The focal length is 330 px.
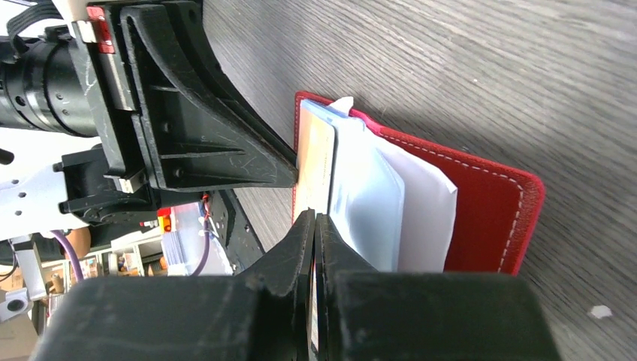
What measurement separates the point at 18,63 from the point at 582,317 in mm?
273

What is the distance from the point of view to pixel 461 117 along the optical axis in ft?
0.379

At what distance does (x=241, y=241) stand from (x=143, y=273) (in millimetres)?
4051

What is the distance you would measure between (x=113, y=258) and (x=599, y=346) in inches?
175.71

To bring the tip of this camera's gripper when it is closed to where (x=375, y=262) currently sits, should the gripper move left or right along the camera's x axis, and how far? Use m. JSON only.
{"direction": "right", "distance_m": 0.028}

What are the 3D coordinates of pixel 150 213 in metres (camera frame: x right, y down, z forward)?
(-0.194, 0.036, 0.370)

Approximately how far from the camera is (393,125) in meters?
0.143

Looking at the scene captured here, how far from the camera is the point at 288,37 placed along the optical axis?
0.681 ft

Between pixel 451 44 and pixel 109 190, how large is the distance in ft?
1.176

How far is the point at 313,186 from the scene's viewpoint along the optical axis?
183 mm

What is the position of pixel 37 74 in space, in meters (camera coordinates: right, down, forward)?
(-0.152, -0.057, 0.173)

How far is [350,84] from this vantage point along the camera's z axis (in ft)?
0.535

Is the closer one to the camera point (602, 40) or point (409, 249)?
point (602, 40)

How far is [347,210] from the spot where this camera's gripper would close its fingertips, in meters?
0.020

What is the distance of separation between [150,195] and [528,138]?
370 mm

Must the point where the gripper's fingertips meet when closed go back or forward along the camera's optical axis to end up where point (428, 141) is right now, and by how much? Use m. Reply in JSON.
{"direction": "back", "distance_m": 0.026}

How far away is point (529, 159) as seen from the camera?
98 millimetres

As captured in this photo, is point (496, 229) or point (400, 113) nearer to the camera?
point (496, 229)

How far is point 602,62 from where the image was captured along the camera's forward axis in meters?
0.080

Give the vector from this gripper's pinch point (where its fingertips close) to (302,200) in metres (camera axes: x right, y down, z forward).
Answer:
(-0.008, -0.005, 0.050)

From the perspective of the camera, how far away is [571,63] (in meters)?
0.086

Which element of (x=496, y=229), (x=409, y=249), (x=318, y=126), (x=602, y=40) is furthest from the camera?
(x=318, y=126)

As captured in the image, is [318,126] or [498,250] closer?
[498,250]

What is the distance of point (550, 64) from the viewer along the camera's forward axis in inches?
3.52

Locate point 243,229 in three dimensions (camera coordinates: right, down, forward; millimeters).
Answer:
(-85, 53, 358)

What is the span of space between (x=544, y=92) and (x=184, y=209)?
0.663 meters

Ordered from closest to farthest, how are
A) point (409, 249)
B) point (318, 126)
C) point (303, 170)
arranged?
point (409, 249)
point (318, 126)
point (303, 170)
